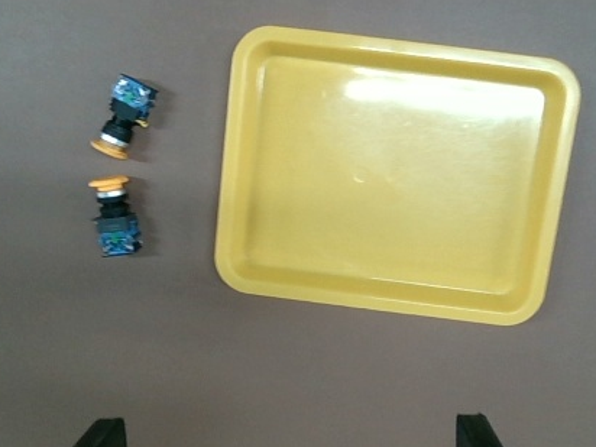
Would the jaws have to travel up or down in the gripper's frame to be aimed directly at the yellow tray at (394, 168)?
Go up.

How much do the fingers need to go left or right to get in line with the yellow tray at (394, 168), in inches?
3.2 inches right.

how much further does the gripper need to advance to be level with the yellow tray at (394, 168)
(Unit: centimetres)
41.7 centimetres more.

